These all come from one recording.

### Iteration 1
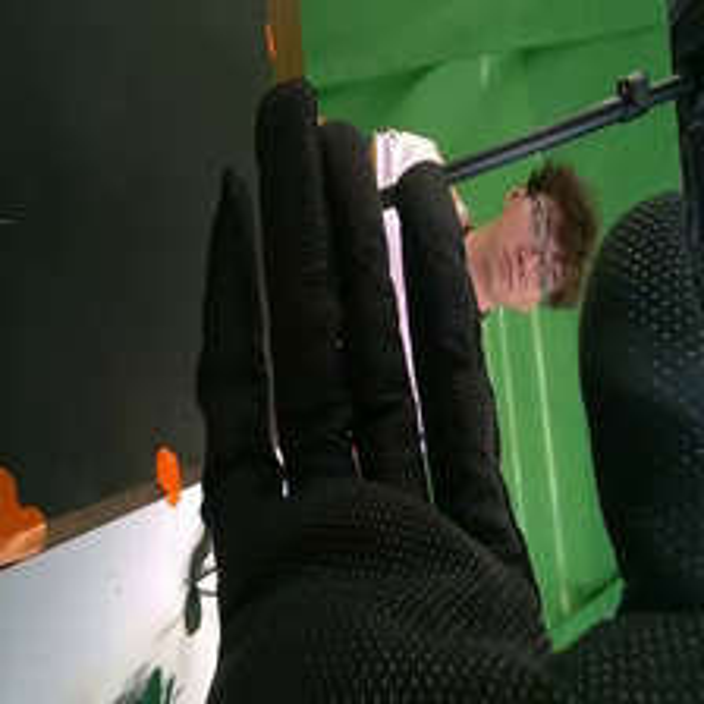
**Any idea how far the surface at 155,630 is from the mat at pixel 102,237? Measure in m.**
0.118 meters

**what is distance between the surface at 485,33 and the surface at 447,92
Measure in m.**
0.155 meters

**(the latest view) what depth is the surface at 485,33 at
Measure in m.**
1.107 meters

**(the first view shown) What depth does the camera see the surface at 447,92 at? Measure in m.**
1.120 meters


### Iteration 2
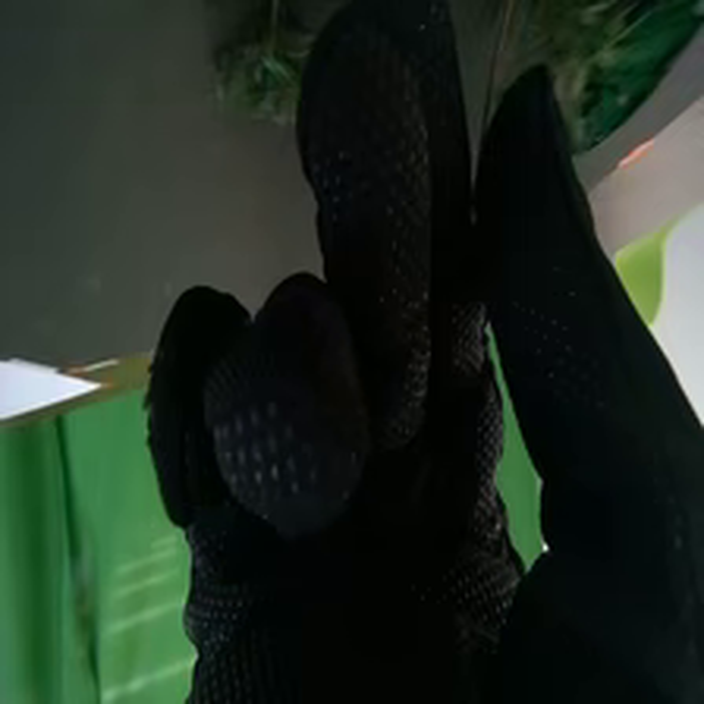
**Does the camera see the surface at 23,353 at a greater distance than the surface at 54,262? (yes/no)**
Yes

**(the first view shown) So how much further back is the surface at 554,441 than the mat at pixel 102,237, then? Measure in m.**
1.023 meters

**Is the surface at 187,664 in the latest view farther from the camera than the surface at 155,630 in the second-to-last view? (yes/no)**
Yes


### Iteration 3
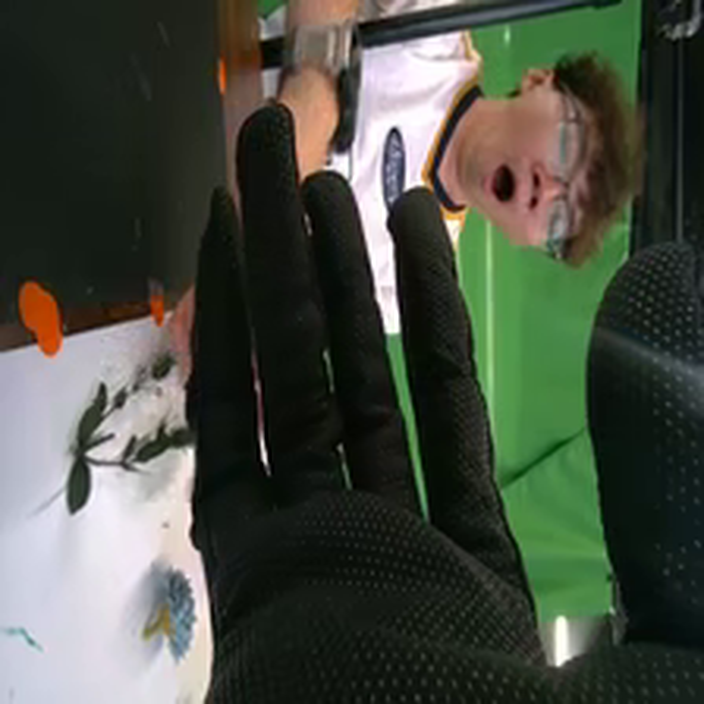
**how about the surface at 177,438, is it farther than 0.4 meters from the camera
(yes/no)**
No

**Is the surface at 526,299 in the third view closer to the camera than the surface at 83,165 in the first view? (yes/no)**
No

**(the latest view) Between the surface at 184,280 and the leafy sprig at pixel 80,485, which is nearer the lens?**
The leafy sprig at pixel 80,485

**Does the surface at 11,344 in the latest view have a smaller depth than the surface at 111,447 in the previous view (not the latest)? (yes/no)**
Yes

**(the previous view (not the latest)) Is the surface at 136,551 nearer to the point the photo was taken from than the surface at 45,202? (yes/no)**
No

